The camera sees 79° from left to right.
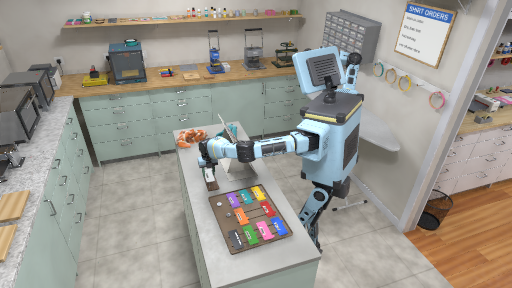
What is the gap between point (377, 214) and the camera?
2918mm

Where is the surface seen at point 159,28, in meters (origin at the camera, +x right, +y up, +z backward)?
(-1.053, 1.260, -3.387)

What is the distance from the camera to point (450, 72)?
205.4 centimetres

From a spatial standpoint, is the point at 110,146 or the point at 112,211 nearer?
the point at 112,211

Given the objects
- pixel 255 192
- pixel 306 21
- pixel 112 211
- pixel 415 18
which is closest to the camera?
pixel 255 192

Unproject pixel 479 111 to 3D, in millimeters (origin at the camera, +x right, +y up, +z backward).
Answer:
(2027, 295, -2815)

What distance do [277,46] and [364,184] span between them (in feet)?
6.625

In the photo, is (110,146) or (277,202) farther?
(110,146)

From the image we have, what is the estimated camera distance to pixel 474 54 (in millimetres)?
1872

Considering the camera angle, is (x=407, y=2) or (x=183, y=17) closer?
(x=407, y=2)

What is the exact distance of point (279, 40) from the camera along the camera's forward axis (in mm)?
3926

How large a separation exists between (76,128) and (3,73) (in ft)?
2.890

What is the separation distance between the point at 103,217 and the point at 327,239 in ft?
6.563

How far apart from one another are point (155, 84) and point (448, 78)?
100.37 inches

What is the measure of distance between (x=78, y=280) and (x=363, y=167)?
264.3cm

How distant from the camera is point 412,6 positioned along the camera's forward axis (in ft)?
7.327

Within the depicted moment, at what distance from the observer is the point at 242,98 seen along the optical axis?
3.530 metres

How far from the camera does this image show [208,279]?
4.934ft

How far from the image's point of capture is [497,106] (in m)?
2.767

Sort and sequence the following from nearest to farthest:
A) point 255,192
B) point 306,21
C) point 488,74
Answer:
1. point 255,192
2. point 488,74
3. point 306,21

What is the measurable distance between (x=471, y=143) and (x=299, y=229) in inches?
78.79

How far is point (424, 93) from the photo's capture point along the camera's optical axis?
2.277 m

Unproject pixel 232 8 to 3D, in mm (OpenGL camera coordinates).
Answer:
(-267, 1542, -3532)
